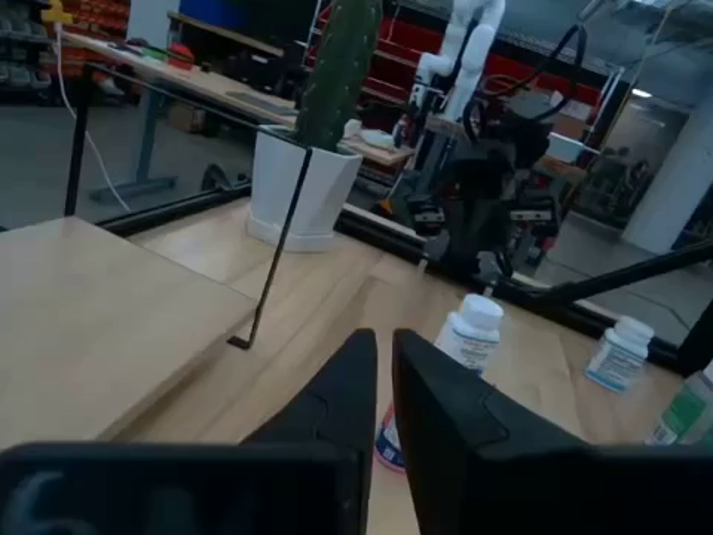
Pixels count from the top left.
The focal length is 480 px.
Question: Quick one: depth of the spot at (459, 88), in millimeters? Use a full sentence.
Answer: In camera coordinates, the spot at (459, 88) has a depth of 2466 millimeters.

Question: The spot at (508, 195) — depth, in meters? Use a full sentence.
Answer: The camera is separated from the spot at (508, 195) by 0.574 meters.

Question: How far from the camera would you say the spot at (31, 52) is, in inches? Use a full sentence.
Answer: From where the picture was taken, the spot at (31, 52) is about 154.1 inches away.

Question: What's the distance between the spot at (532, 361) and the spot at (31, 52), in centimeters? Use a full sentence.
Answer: In the real scene, the spot at (532, 361) and the spot at (31, 52) are separated by 481.1 centimeters, point to point.

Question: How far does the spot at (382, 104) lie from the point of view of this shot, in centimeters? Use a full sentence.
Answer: The distance between the lens and the spot at (382, 104) is 463.0 centimeters.

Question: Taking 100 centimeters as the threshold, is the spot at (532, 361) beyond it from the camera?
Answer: nope

